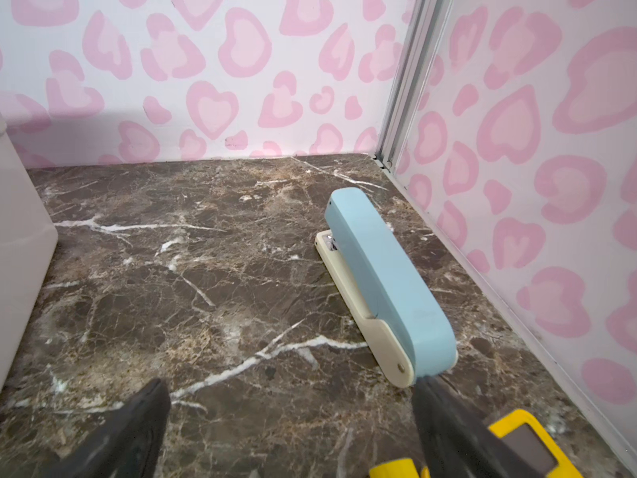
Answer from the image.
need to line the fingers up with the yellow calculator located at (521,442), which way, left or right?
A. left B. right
B. right
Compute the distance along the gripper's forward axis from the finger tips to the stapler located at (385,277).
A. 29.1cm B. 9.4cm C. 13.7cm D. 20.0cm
B. 9.4cm
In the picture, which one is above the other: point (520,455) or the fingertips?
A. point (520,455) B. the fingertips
B. the fingertips
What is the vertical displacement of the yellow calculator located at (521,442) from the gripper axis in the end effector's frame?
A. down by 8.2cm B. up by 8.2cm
A. down by 8.2cm
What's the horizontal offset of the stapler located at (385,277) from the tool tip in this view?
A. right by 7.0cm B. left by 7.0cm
A. right by 7.0cm
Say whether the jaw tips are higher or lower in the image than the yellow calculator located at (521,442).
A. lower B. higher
B. higher
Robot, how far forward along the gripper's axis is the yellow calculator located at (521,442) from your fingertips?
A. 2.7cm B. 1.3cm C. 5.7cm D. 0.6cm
A. 2.7cm
